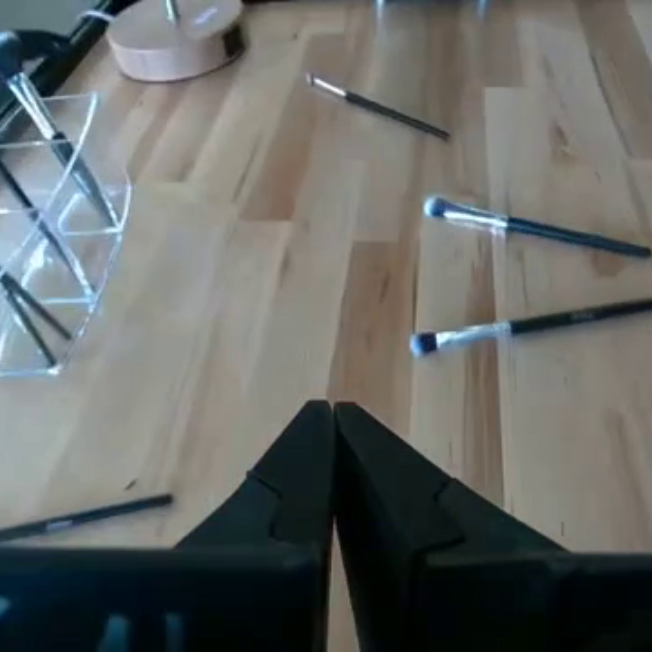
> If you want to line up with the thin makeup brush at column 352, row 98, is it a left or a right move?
Right.
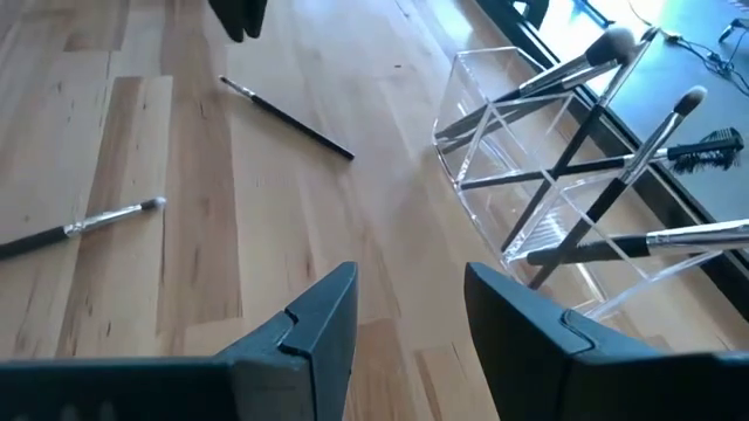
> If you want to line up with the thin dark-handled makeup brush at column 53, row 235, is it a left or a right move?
Left.
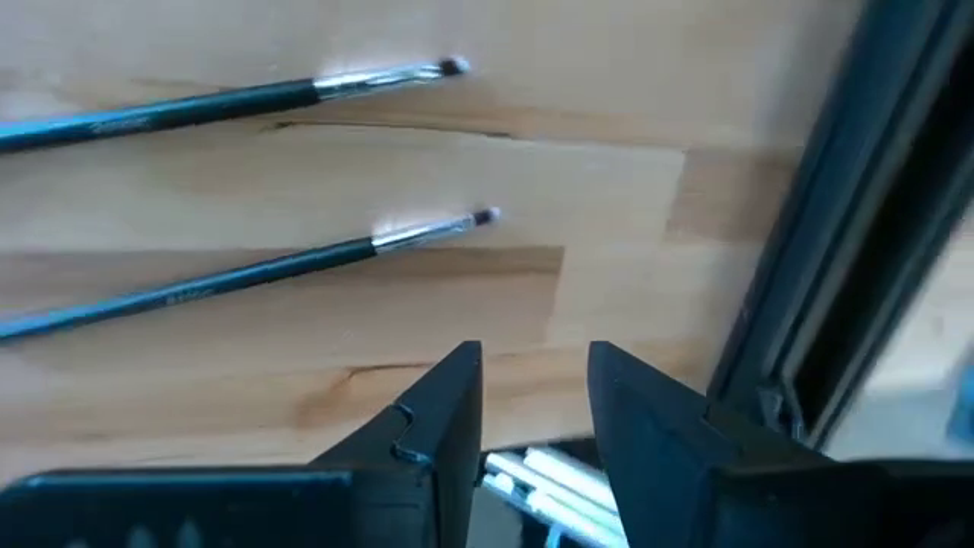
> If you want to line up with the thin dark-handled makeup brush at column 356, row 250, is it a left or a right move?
Left.
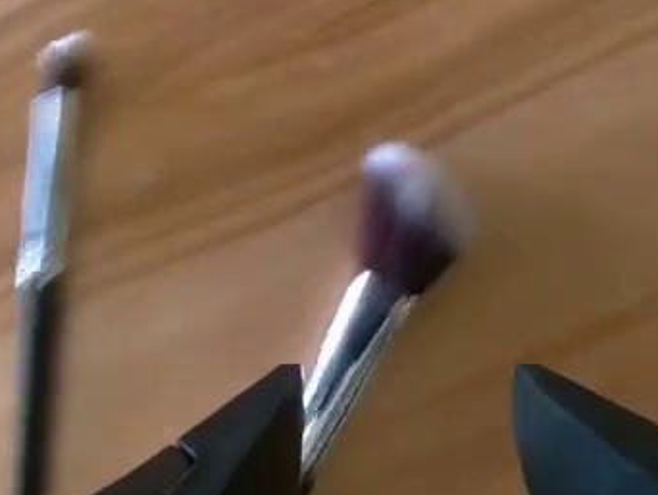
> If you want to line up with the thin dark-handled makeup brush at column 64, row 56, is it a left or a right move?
Left.
